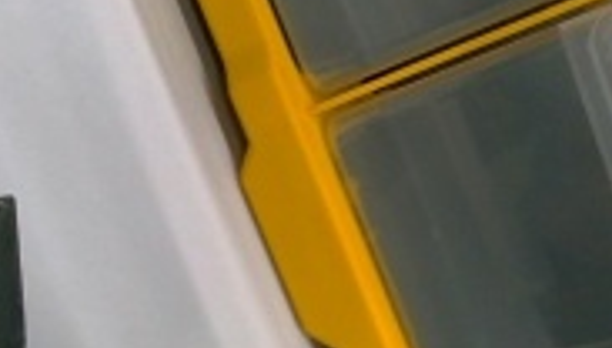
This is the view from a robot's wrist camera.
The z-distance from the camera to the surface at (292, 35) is 210 mm.
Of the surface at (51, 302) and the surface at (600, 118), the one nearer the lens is the surface at (51, 302).
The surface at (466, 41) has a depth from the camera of 191 mm.
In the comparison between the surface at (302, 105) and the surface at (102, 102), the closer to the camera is the surface at (102, 102).
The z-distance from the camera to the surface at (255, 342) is 194 mm.
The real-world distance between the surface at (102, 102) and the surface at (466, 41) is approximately 94 mm.
